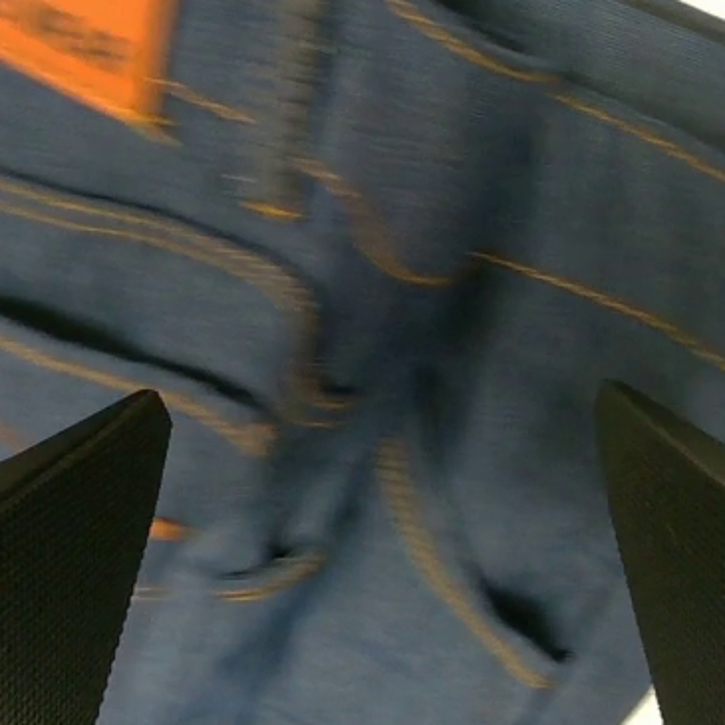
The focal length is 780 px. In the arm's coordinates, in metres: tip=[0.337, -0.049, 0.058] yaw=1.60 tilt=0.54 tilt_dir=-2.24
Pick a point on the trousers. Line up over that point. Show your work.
Trousers: pixel (455, 179)
Going straight down, the gripper lands at: (450, 309)
Gap right in the image ≈ 0.002 m
Gap up in the image ≈ 0.033 m
Image right, in the arm's axes = (cos(yaw), sin(yaw)) = (cos(1.60), sin(1.60)) = (-0.029, 1.000)
Image up, in the arm's axes = (-sin(yaw), cos(yaw)) = (-1.000, -0.029)
Move = gap right × image right + gap up × image up = 0.002 × (-0.029, 1.000) + 0.033 × (-1.000, -0.029) = (-0.033, 0.001) m
Target = tip + move = (0.337, -0.049) + (-0.033, 0.001) = (0.304, -0.048) m
Length of the move = √((-0.033)² + 0.001²) = 0.033 m
Lined up already (within 0.02 m)? 0.033 ≥ 0.02, so no
